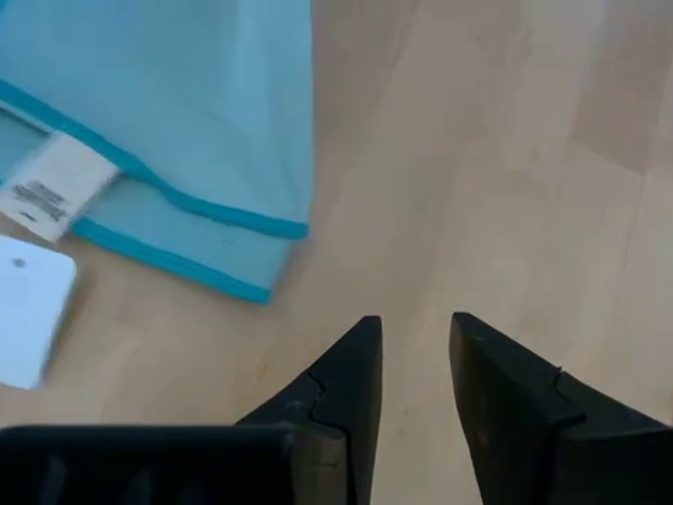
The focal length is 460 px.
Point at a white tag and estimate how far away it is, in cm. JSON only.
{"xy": [63, 174], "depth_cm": 17.0}
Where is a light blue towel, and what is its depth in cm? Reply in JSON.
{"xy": [170, 82], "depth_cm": 18.7}
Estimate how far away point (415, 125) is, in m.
0.211
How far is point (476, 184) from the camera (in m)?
0.212
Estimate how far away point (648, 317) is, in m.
0.219
